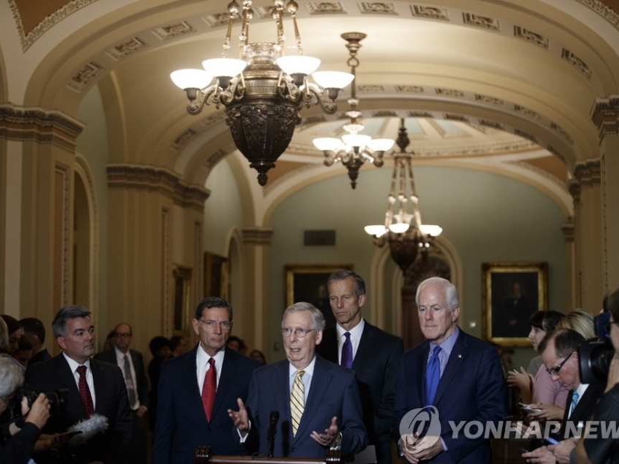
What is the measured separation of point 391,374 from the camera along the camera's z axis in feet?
18.0

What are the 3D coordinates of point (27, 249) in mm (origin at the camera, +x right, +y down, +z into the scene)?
(-2770, 172, 9702)

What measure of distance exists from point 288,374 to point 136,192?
30.3 feet

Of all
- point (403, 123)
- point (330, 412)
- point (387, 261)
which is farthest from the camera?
point (387, 261)

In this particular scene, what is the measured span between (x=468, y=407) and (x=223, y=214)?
14.9 metres

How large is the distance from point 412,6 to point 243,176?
1082cm

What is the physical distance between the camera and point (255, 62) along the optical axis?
25.3ft

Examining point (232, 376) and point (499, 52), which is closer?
point (232, 376)

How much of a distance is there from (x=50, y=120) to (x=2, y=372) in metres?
6.06

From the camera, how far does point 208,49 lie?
12283mm

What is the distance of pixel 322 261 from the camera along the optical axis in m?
22.0

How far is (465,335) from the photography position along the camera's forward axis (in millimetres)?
4924

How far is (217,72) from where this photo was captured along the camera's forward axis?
747 cm

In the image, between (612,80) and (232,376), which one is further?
(612,80)

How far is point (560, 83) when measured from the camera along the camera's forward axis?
13095mm

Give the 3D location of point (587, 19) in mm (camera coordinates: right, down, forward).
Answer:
(2690, -2054, 9610)

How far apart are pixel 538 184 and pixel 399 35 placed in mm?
9633

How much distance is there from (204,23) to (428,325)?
654 cm

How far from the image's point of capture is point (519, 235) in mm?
21304

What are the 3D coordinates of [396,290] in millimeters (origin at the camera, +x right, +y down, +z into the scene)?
(1912, 1297, 21821)

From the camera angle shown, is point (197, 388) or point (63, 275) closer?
point (197, 388)

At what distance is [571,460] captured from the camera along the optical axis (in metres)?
4.10

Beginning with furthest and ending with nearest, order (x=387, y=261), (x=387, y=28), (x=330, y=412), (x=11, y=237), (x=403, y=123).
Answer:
(x=387, y=261) > (x=403, y=123) > (x=387, y=28) > (x=11, y=237) > (x=330, y=412)
